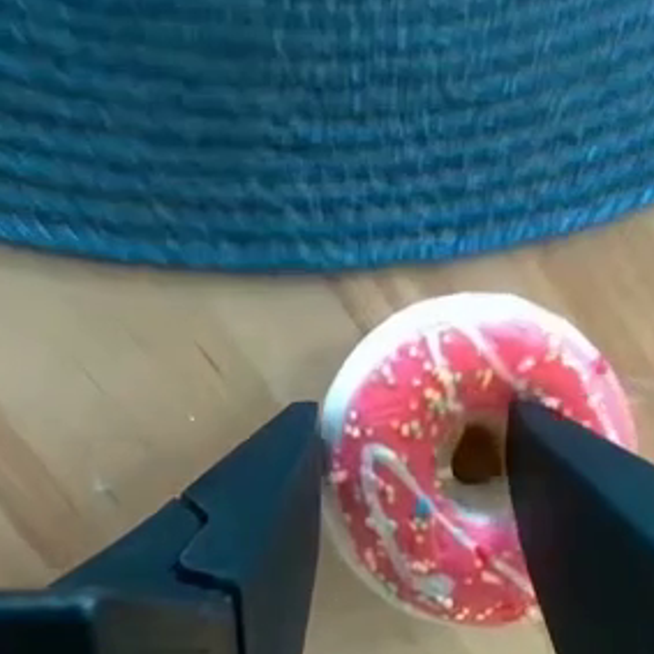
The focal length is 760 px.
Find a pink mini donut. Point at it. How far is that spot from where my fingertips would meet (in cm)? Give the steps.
Where the fingertips would meet: pixel (427, 432), depth ≈ 10.9 cm
Pink mini donut: pixel (467, 350), depth ≈ 10.4 cm
Ahead = object depth − fingertip depth = 10.4 − 10.9 = -0.5 cm
Right of the fingertips ≈ 0.5 cm
Down from the fingertips ≈ -1.2 cm
Straight-line distance = √(ahead² + right² + down²) = √((-0.5)² + 0.5² + (-1.2)²) = 1.4 cm
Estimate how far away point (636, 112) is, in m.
0.13
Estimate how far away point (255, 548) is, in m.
0.07
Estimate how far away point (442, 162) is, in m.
0.12
